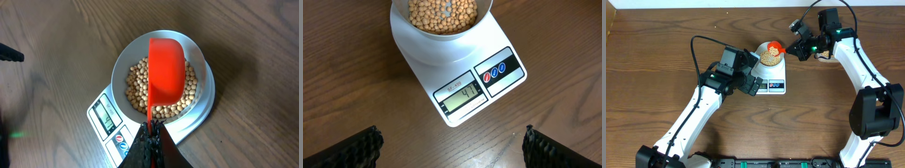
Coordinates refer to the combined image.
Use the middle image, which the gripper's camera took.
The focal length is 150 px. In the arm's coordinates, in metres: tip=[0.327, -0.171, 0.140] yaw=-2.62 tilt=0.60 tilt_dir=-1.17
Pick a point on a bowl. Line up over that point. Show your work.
Bowl: at (442, 21)
Where the gripper would land: (446, 119)
Gap right in the image ≈ -0.007 m
Gap up in the image ≈ 0.129 m
Image right, in the arm's axes = (cos(yaw), sin(yaw)) = (cos(-2.62), sin(-2.62)) = (-0.867, -0.498)
Image up, in the arm's axes = (-sin(yaw), cos(yaw)) = (0.498, -0.867)
Move = gap right × image right + gap up × image up = -0.007 × (-0.867, -0.498) + 0.129 × (0.498, -0.867) = (0.070, -0.108) m
Goal = tip + move = (0.327, -0.171) + (0.070, -0.108) = (0.397, -0.279) m
Length of the move = √(0.070² + (-0.108)²) = 0.129 m
Lined up already (within 0.02 m)? 0.129 ≥ 0.02, so no
